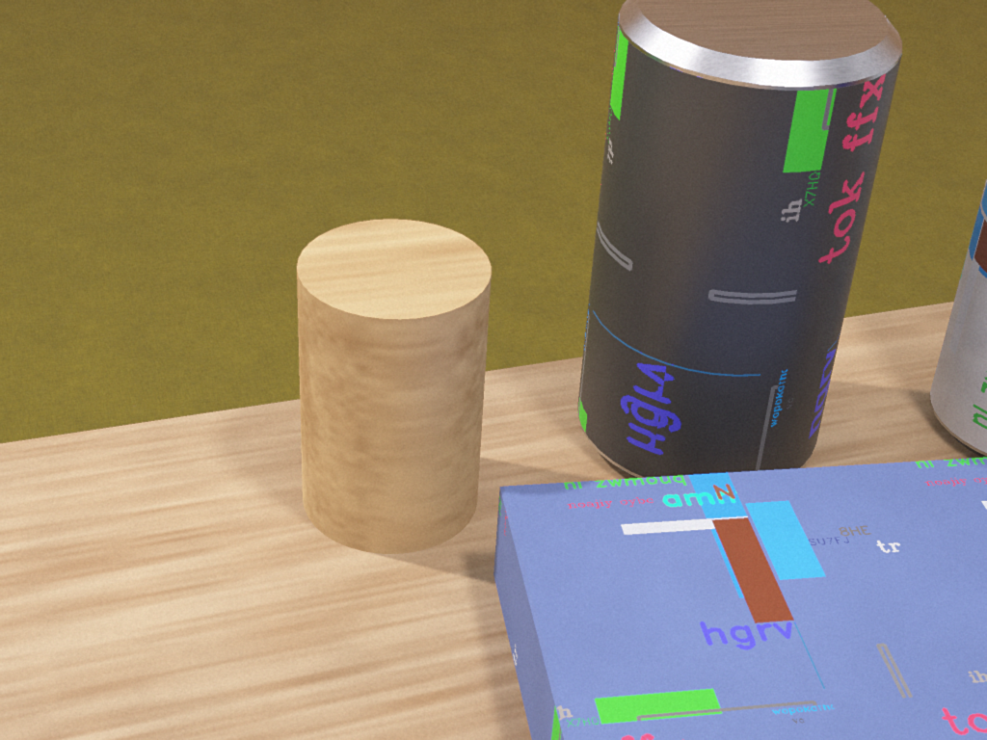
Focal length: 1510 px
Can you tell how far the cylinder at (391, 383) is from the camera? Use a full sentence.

The depth at the cylinder at (391, 383) is 342 millimetres.

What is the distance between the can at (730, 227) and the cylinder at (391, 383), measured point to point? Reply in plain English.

Straight-line distance, the can at (730, 227) to the cylinder at (391, 383): 85 millimetres.

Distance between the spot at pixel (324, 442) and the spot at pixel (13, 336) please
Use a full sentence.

The real-world distance between the spot at pixel (324, 442) and the spot at pixel (13, 336) is approximately 1535 millimetres.

